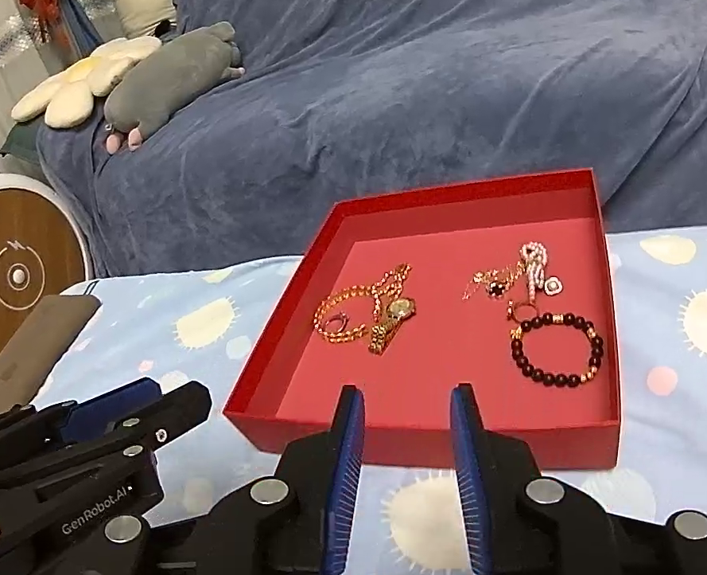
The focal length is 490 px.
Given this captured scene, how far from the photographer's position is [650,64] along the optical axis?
0.613m

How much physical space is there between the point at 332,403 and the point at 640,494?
0.706 ft

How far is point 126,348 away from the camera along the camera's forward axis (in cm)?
48.8

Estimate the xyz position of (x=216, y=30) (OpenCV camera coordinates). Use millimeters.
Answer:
(-409, -726, 1233)

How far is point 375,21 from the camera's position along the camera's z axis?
1.066 m

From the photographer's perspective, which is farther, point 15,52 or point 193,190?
point 15,52

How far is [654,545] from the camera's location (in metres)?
0.063

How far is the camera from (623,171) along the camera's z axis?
2.225 ft

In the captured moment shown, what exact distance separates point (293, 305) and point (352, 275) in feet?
0.258

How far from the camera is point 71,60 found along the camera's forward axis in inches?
56.48

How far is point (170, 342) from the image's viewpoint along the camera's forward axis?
46.7 cm

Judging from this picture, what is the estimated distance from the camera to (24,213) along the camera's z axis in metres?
1.051

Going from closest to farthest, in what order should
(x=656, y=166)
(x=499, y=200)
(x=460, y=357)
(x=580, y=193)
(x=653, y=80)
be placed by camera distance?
1. (x=460, y=357)
2. (x=580, y=193)
3. (x=499, y=200)
4. (x=653, y=80)
5. (x=656, y=166)

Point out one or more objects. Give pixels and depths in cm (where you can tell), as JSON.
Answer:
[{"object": "red tray", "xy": [428, 442], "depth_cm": 25.2}, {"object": "dark bead bracelet", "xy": [557, 346]}]

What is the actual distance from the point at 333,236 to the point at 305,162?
49.5cm

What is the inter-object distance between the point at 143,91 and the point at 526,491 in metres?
1.303

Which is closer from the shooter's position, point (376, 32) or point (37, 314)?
point (37, 314)

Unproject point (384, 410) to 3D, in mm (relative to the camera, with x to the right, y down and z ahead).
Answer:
(20, 83, 326)
